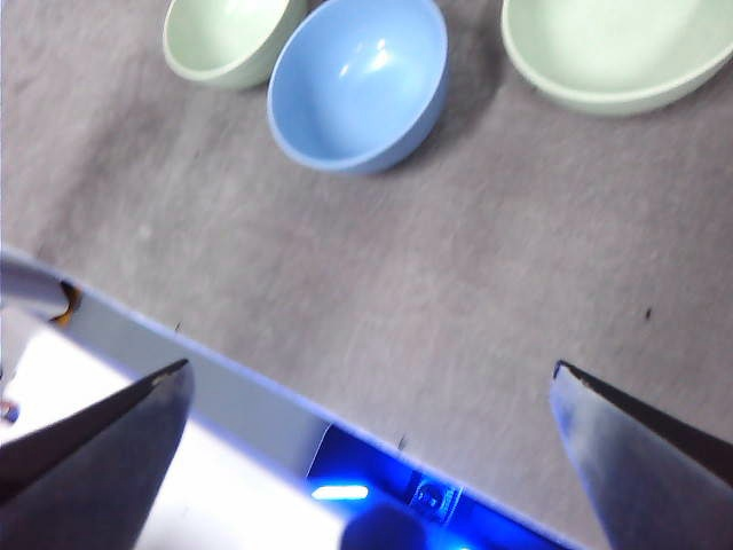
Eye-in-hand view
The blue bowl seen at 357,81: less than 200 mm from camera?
no
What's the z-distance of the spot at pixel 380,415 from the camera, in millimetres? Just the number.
343
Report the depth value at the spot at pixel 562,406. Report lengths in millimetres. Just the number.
126
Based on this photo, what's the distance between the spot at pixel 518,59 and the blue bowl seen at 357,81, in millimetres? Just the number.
148
